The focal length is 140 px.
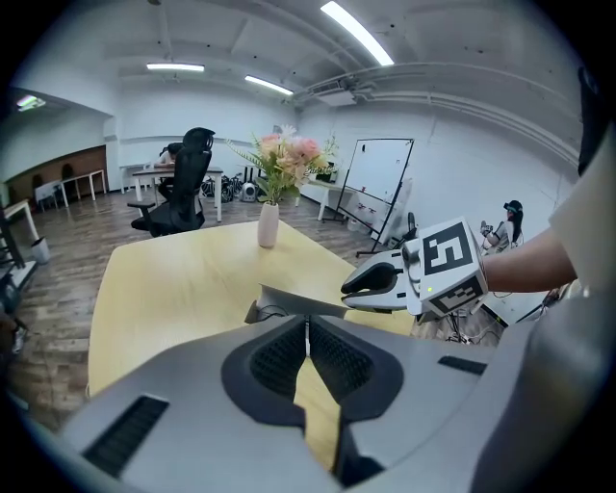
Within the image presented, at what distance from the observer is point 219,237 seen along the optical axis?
1.420ft

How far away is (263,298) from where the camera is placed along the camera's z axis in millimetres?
258

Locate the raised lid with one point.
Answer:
(298,300)

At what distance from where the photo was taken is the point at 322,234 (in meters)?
2.699

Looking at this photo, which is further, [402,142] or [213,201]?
[213,201]

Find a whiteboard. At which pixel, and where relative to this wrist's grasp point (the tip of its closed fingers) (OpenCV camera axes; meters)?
(376, 177), offset (1.144, -1.172, 2.093)

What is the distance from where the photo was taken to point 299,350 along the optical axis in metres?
0.094

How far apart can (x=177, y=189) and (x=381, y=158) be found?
2726 mm

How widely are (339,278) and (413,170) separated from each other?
3.501 metres

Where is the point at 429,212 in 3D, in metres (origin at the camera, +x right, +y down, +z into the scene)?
(2.453, -0.644, 2.423)

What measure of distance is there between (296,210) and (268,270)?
3410mm

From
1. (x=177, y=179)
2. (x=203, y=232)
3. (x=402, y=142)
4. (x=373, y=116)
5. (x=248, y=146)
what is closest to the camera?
(x=203, y=232)

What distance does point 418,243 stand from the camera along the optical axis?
162mm

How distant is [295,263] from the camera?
1.312ft

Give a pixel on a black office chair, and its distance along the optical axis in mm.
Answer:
[188, 192], 948 mm

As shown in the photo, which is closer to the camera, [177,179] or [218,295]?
[218,295]

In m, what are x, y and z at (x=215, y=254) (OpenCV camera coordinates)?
(-0.250, 0.028, 0.356)

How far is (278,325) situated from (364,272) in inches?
7.34

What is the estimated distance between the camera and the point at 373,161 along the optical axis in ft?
7.337

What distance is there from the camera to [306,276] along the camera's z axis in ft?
1.184
